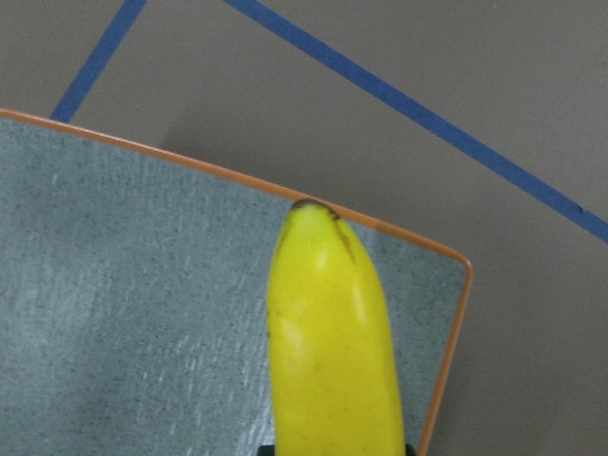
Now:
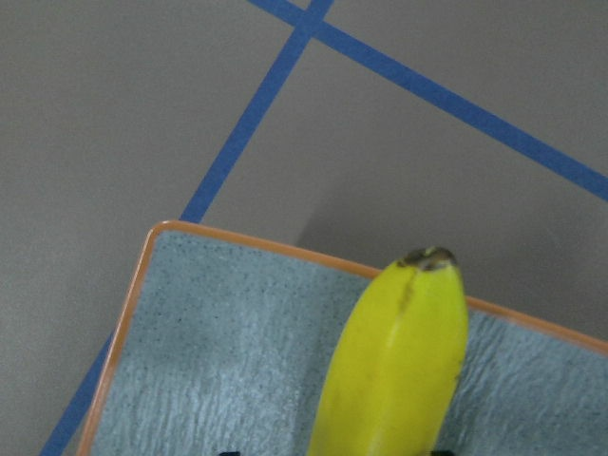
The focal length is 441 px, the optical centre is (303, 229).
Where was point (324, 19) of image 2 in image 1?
out of view
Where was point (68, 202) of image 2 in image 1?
out of view
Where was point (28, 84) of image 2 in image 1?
out of view
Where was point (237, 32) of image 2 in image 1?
out of view
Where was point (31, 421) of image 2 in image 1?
out of view
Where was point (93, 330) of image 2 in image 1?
out of view
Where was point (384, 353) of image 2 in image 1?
moved
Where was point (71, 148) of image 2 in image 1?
out of view
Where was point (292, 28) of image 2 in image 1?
out of view
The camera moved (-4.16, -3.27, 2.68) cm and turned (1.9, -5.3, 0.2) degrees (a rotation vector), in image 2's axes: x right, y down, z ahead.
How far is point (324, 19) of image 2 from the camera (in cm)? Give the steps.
Match in image 1: out of view, so can't triangulate
Depth by eye ≈ 22.7 cm
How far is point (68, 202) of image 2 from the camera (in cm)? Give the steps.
Match in image 1: out of view, so can't triangulate
Depth by eye ≈ 23.4 cm
